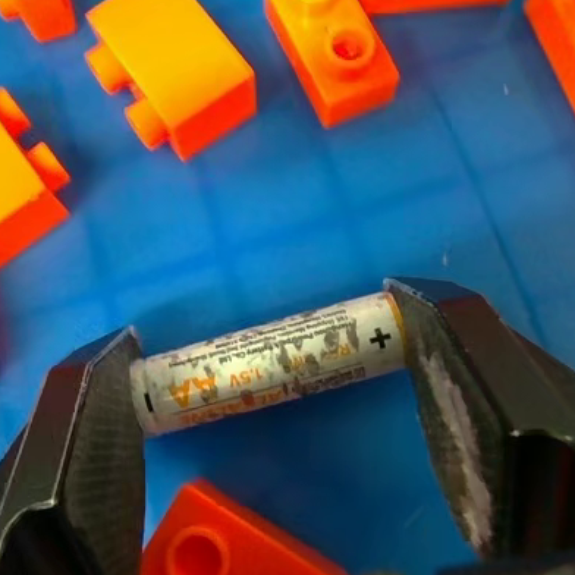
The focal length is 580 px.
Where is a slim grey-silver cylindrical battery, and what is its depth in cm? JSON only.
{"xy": [263, 364], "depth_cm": 9.6}
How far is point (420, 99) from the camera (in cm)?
11.9
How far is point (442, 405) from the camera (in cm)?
8.1
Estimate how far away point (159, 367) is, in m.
0.099
